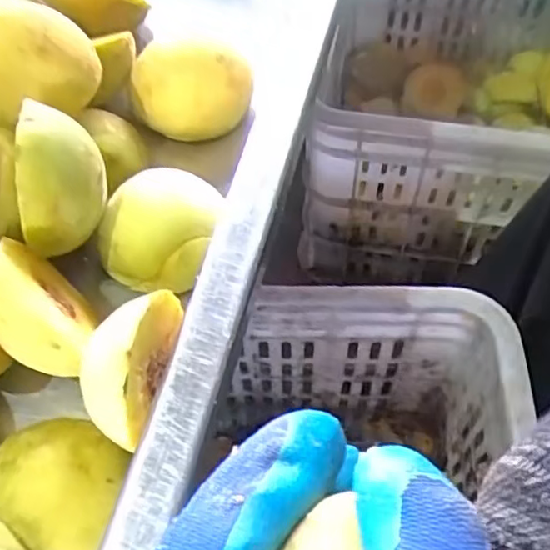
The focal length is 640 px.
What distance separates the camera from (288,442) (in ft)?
0.48

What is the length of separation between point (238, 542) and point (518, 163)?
0.50m

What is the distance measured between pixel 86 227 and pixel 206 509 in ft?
0.57

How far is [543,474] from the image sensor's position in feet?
0.48

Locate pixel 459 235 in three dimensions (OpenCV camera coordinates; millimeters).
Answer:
(191, -41, 656)

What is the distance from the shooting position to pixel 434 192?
609mm

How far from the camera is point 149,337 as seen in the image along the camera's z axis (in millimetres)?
229

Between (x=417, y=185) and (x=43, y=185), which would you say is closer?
(x=43, y=185)

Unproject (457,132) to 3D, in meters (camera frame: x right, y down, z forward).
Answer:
(0.151, -0.118, 0.524)

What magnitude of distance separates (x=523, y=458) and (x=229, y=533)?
7.6 cm

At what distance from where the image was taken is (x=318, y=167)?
602mm

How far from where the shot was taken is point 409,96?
0.73 meters

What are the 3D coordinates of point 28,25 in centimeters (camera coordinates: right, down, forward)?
(-10.9, -11.0, 28.1)

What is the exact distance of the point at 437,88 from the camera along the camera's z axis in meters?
0.74

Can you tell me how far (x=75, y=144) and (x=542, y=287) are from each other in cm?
31.7

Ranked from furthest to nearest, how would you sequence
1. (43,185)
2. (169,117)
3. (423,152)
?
(423,152) > (169,117) > (43,185)

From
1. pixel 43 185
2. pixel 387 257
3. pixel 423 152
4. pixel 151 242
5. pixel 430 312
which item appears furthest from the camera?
pixel 387 257

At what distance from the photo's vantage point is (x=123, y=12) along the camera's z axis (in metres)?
0.36

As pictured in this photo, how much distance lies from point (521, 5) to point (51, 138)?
0.68 metres

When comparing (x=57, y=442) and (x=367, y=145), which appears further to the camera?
(x=367, y=145)

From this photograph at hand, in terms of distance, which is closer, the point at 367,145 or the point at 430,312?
the point at 430,312

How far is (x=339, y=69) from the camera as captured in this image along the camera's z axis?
0.77m

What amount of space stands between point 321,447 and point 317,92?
0.68 meters
